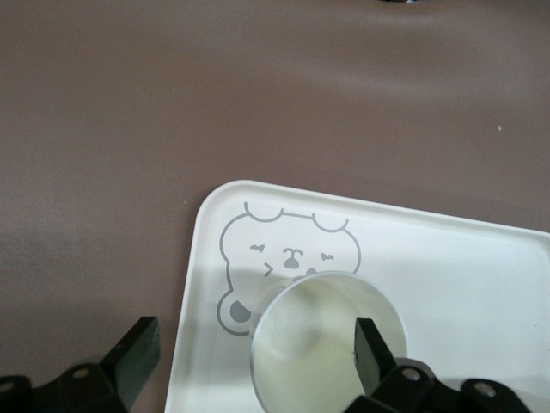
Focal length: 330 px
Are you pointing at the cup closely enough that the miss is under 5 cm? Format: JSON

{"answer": true}

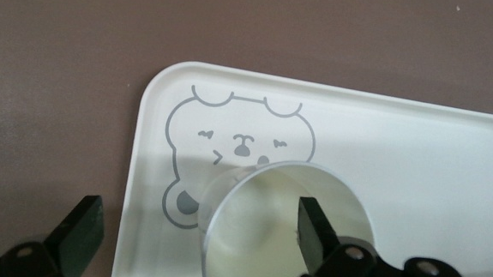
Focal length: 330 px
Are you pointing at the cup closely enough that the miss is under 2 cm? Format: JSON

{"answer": false}

